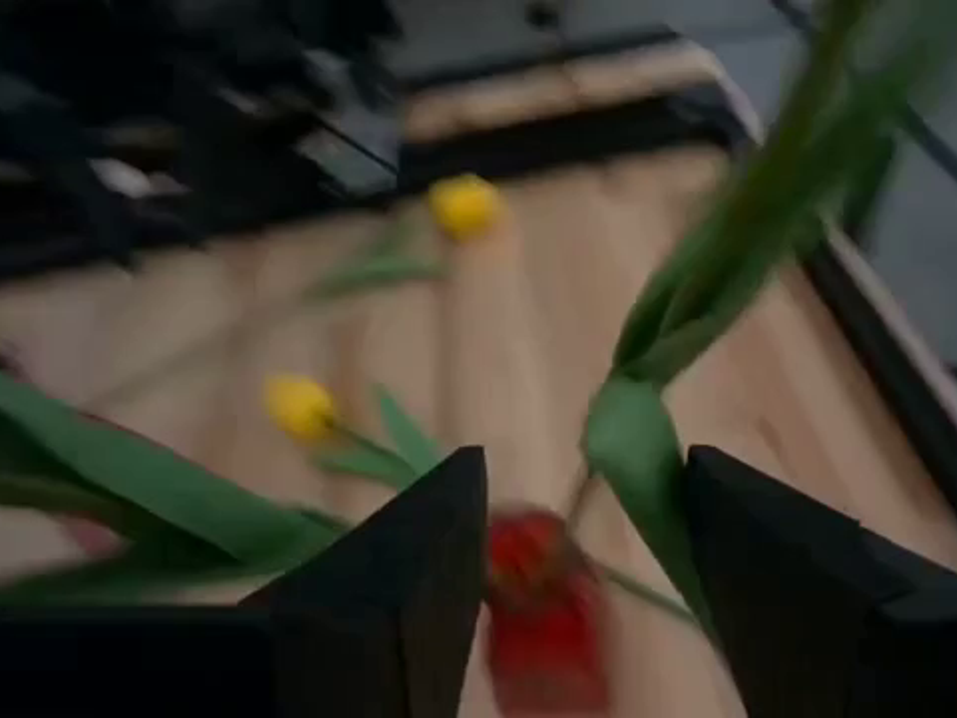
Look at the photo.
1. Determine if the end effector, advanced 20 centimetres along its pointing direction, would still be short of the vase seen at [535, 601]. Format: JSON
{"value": false}
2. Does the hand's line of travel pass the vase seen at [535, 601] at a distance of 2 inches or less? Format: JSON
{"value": false}
